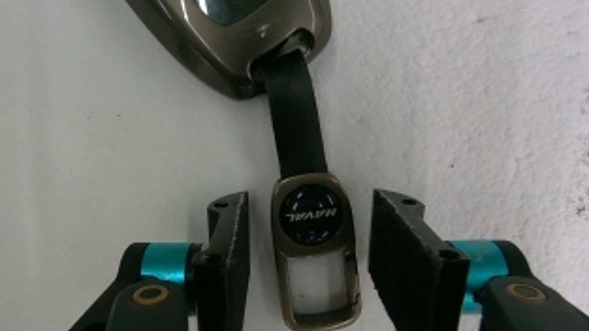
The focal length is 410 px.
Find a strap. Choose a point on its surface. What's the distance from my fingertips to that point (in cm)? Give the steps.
Where the fingertips would meet: pixel (301, 233), depth: about 11.2 cm
Strap: pixel (286, 78), depth: about 9.7 cm
Forward = object depth - fingertip depth = 9.7 - 11.2 = -1.5 cm
Right of the fingertips: about -0.5 cm
Down from the fingertips: about -3.8 cm
Straight-line distance = sqrt(forward^2 + right^2 + down^2) = sqrt((-1.5)^2 + (-0.5)^2 + (-3.8)^2) = 4.1 cm
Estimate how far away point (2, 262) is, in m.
0.112
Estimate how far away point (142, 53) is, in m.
0.105
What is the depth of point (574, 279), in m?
0.116
